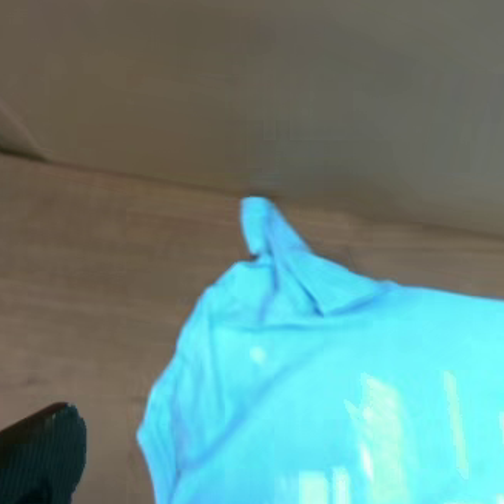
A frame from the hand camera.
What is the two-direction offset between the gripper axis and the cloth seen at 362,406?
It's 3.8cm to the right and 29.0cm down.
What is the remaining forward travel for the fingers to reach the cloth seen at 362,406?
Approximately 31.8cm.
